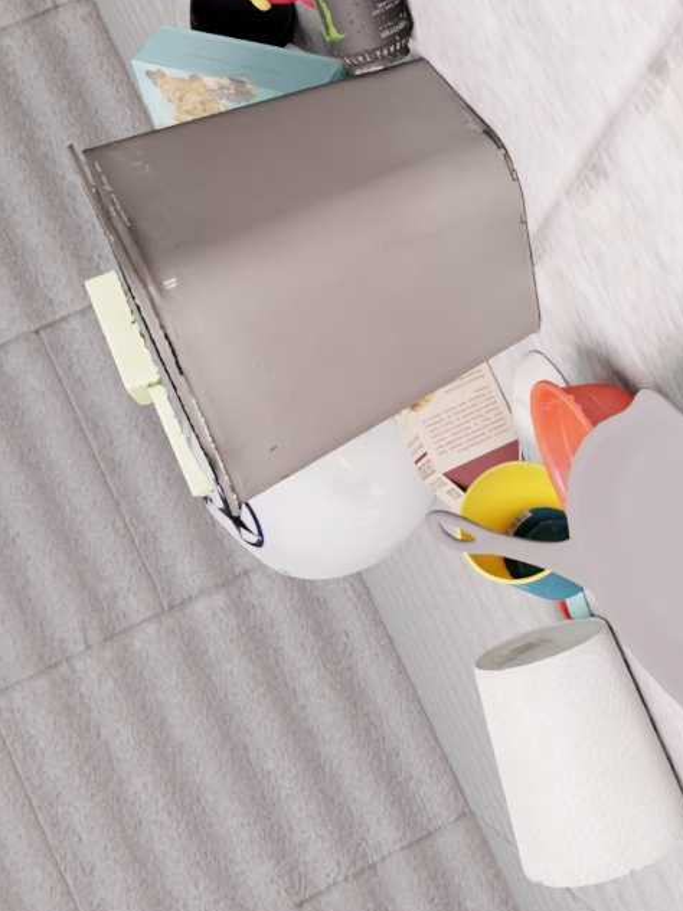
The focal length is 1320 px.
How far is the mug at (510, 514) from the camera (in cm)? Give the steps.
Edge pixels: (511, 461), (544, 599)
Physical size across the view ≈ 9.4 cm
Size in the image = √((544 - 511)² + (599 - 461)²) = 142 px
Distance from the camera = focal length · physical size / size in the image = 1320 · 9.4 / 142 = 87.4 cm
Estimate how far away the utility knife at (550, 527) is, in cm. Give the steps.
Edge pixels: (527, 455), (569, 618)
Physical size across the view ≈ 12.7 cm
Size in the image = √((569 - 527)² + (618 - 455)²) = 168 px
Distance from the camera = focal length · physical size / size in the image = 1320 · 12.7 / 168 = 99.8 cm
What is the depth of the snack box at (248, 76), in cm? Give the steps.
Edge pixels: (148, 114), (341, 64)
Physical size across the view ≈ 15.8 cm
Size in the image = √((341 - 148)² + (114 - 64)²) = 199 px
Distance from the camera = focal length · physical size / size in the image = 1320 · 15.8 / 199 = 104.8 cm
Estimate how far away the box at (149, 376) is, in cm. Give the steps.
Edge pixels: (95, 276), (201, 498)
Physical size across the view ≈ 14.9 cm
Size in the image = √((201 - 95)² + (498 - 276)²) = 246 px
Distance from the camera = focal length · physical size / size in the image = 1320 · 14.9 / 246 = 80.0 cm
